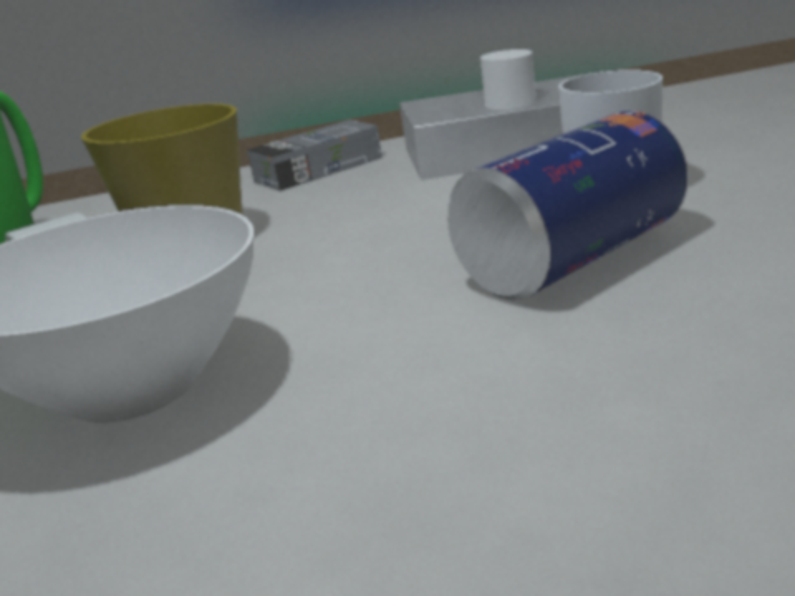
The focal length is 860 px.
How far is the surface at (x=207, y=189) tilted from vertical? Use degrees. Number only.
9
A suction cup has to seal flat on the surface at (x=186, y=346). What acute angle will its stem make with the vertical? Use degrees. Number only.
58
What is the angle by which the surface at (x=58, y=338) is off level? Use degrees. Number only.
79
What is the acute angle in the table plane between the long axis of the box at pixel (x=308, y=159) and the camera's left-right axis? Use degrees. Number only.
37
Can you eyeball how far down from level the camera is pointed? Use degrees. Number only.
24
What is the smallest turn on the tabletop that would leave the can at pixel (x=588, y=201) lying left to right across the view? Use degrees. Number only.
40
